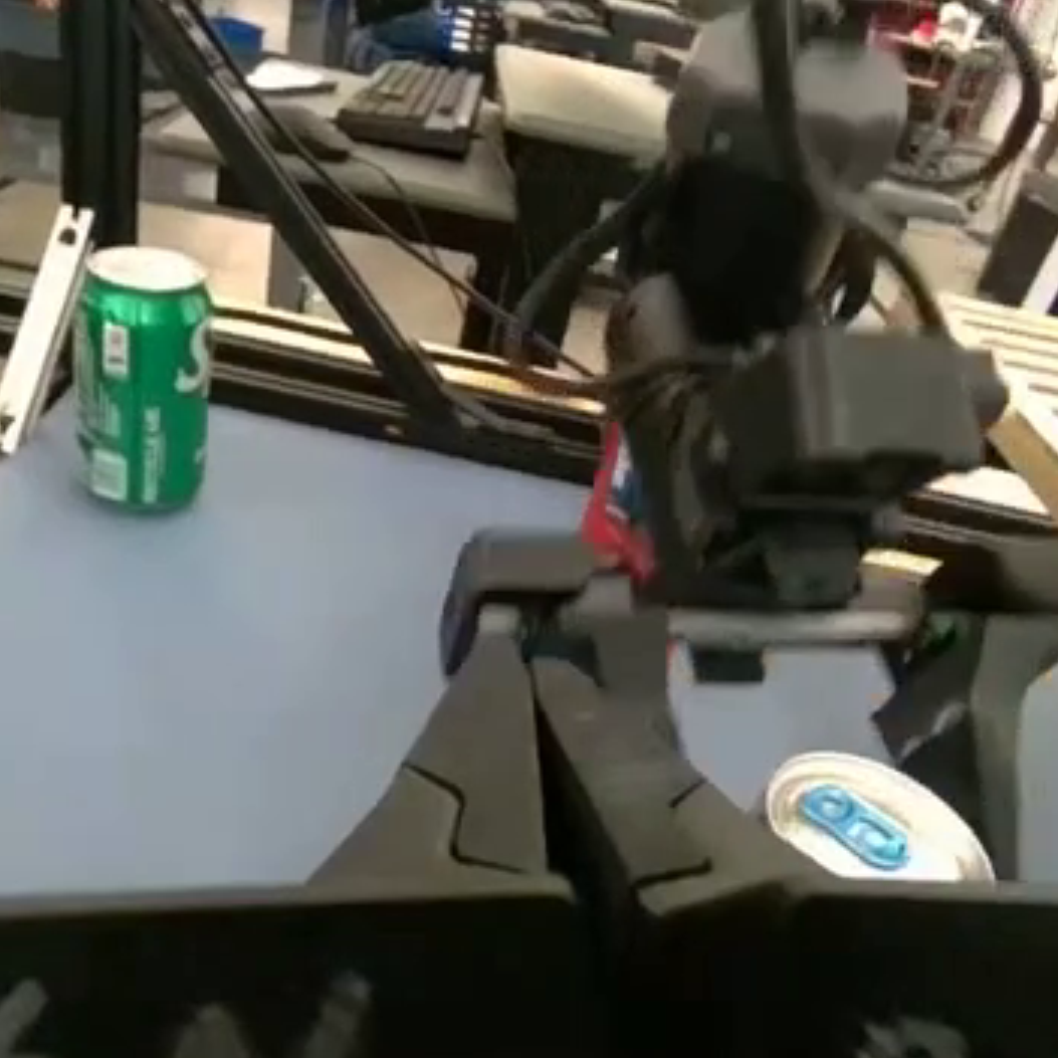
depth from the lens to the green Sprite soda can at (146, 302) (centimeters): 44.7
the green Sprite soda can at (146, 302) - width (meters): 0.062
